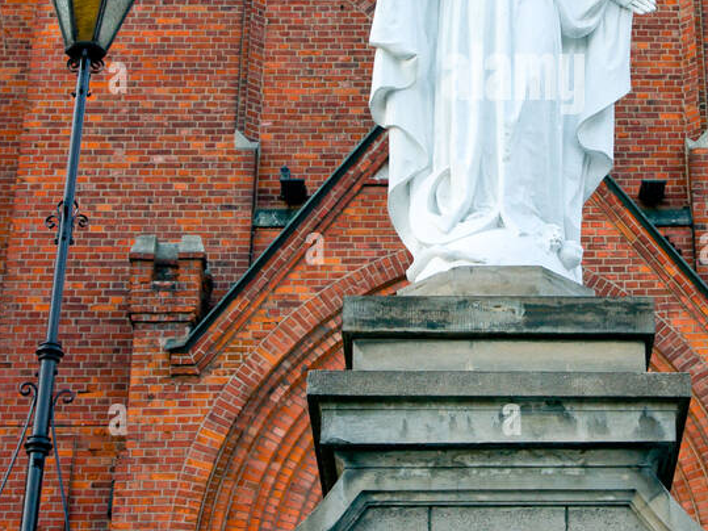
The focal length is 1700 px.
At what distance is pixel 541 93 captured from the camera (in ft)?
26.9

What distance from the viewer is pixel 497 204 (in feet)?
26.7

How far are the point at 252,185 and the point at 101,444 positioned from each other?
9.25 feet

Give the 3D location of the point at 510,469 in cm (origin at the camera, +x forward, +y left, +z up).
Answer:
(735, -67, -87)

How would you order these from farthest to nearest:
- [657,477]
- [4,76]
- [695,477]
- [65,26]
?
[4,76]
[695,477]
[65,26]
[657,477]

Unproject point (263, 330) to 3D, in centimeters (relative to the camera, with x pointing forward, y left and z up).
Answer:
(1466, 76, -55)

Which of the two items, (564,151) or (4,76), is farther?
(4,76)

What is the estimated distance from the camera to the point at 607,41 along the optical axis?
858cm

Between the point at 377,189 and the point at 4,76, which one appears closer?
the point at 377,189

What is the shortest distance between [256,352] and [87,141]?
3268 mm

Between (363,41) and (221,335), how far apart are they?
3910 mm

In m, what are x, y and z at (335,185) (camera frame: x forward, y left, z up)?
(14.81, 0.16, 0.69)

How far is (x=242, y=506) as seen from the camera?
14.4 metres

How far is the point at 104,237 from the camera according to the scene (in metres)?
16.1

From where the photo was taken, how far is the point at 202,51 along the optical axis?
55.3ft

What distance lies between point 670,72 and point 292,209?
4061 millimetres

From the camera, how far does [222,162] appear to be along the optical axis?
645 inches

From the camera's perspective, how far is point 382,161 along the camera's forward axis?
14.7 metres

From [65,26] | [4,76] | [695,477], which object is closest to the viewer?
[65,26]

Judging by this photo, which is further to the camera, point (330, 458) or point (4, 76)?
point (4, 76)

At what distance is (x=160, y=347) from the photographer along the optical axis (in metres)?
14.7

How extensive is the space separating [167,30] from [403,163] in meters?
8.97

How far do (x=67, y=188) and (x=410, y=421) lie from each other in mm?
2954
